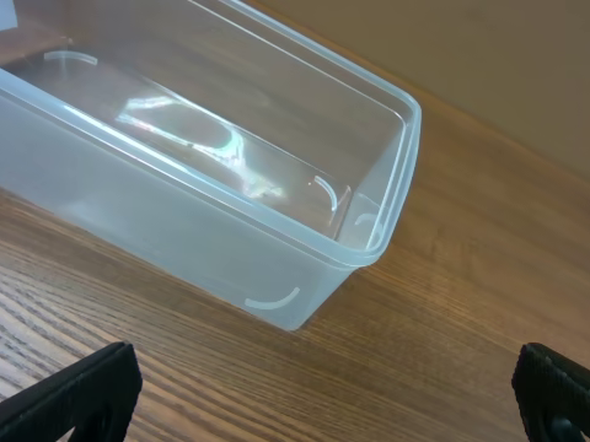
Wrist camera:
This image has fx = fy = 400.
What distance separates the spot at pixel (91, 63) from the camera? 36.4 centimetres.
From where the camera stands, is the spot at pixel (545, 102) or the spot at pixel (91, 298) closer? The spot at pixel (91, 298).
Is it more than 20 centimetres from the camera to the spot at pixel (537, 116)? Yes.
